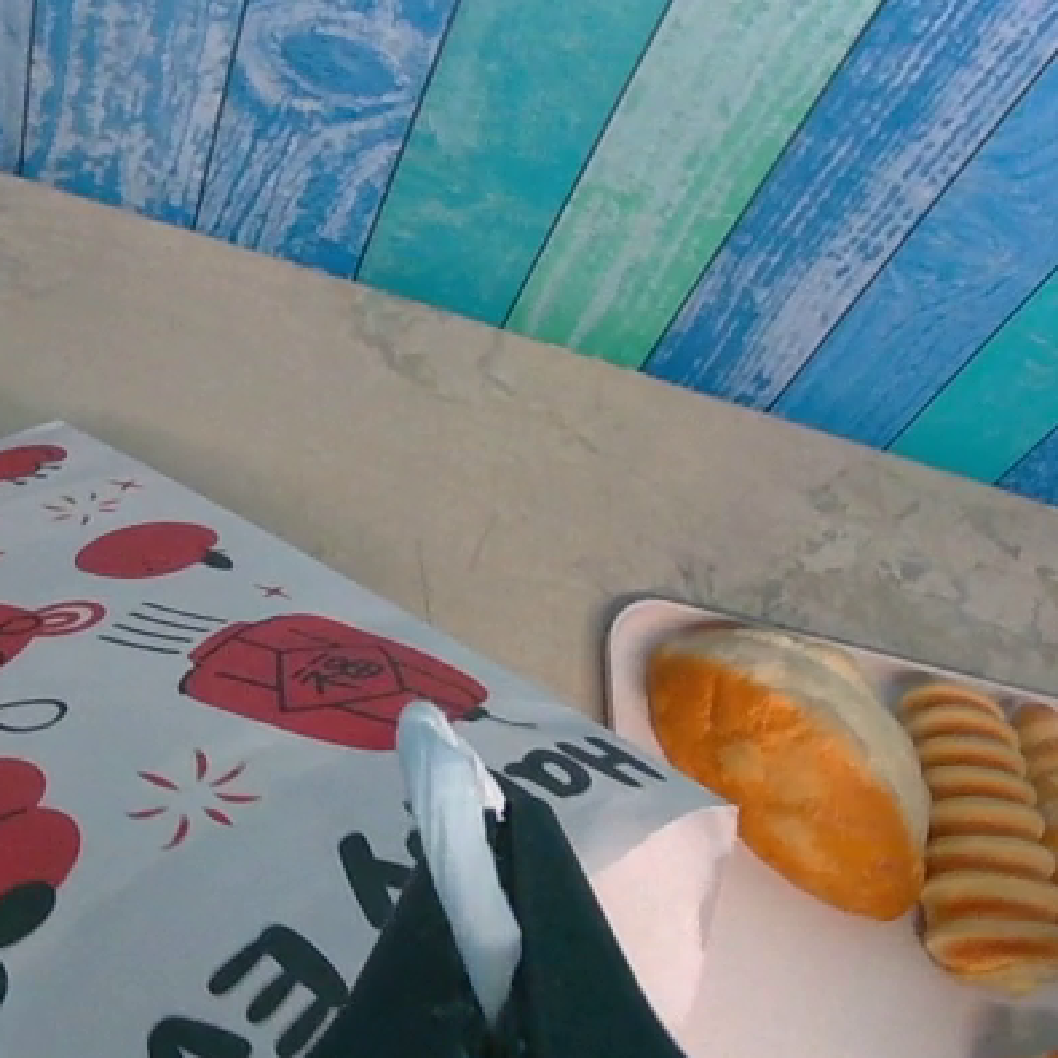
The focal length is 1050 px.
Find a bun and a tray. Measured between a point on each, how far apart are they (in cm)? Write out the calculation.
Bun: at (772, 719), depth ~ 44.2 cm
Tray: at (826, 1027), depth ~ 42.3 cm
Difference across the image ~ 12.3 cm
Depth difference = 44.2 - 42.3 = 1.9 cm
Total distance = sqrt(difference across the image**2 + depth difference**2) = sqrt(12.3**2 + 1.9**2) = 12.4 cm
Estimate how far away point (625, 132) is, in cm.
55.1
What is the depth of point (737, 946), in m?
0.429
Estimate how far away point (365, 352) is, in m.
0.568
